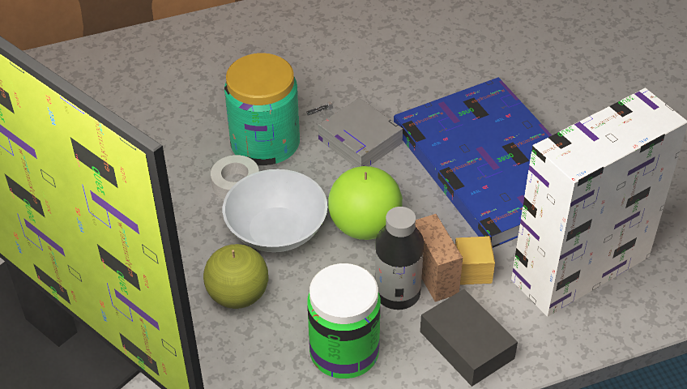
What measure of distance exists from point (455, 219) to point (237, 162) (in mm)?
266

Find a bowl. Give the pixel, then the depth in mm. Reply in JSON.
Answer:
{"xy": [275, 210], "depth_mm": 1335}

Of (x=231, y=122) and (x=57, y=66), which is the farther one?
(x=57, y=66)

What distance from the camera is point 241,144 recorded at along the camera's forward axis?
136.7cm

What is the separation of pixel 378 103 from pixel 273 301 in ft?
1.108

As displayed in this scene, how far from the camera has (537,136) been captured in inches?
54.67

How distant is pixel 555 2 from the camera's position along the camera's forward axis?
1.602 meters

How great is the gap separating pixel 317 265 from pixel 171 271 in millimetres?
445

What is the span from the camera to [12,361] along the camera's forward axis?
1.187m

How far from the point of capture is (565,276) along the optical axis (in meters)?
1.197

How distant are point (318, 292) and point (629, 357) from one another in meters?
0.338

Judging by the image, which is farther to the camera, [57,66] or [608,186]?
[57,66]

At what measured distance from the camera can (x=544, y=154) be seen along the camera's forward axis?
110.5cm

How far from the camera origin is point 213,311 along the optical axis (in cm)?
124.1

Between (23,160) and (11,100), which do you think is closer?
(11,100)

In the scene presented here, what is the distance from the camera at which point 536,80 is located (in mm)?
1491

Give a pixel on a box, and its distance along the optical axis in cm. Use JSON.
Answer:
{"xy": [595, 199], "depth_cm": 112.6}

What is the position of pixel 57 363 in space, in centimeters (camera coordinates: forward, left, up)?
(118.5, 29.3, -17.3)

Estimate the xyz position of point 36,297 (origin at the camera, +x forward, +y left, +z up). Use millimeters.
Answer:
(1154, 307, -103)
